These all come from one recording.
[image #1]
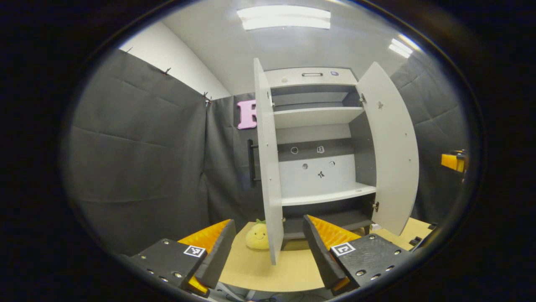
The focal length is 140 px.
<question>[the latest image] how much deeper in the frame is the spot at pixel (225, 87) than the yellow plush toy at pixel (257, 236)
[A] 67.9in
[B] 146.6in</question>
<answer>[A] 67.9in</answer>
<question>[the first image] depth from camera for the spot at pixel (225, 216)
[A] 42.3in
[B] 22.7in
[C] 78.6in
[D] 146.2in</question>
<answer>[A] 42.3in</answer>
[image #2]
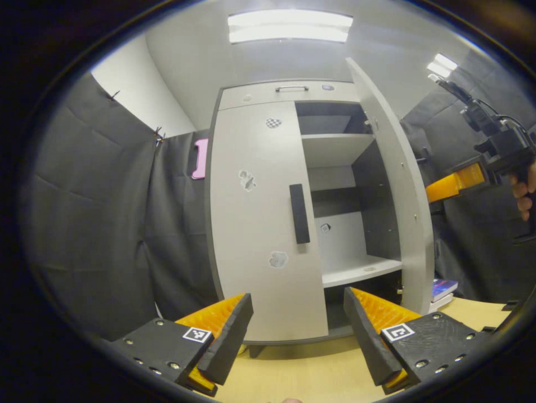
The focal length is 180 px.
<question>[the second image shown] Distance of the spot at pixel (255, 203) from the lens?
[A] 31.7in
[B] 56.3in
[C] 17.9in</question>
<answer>[C] 17.9in</answer>
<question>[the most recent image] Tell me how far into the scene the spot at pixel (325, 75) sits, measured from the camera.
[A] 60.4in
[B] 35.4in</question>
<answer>[A] 60.4in</answer>
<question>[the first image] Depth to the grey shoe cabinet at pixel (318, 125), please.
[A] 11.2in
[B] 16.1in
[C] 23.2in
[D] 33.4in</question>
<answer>[D] 33.4in</answer>
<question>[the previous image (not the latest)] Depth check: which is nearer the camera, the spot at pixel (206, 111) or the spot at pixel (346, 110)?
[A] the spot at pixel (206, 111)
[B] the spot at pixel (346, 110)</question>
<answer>[B] the spot at pixel (346, 110)</answer>
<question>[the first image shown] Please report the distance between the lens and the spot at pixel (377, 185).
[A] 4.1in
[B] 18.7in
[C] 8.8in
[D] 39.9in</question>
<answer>[B] 18.7in</answer>
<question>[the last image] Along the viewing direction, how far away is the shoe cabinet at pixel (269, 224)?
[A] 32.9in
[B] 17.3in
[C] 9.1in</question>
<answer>[B] 17.3in</answer>
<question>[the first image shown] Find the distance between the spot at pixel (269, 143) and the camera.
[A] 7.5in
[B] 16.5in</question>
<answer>[B] 16.5in</answer>
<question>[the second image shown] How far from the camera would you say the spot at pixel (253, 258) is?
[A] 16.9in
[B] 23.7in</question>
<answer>[A] 16.9in</answer>
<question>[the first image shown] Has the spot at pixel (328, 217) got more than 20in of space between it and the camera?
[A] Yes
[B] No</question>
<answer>[A] Yes</answer>
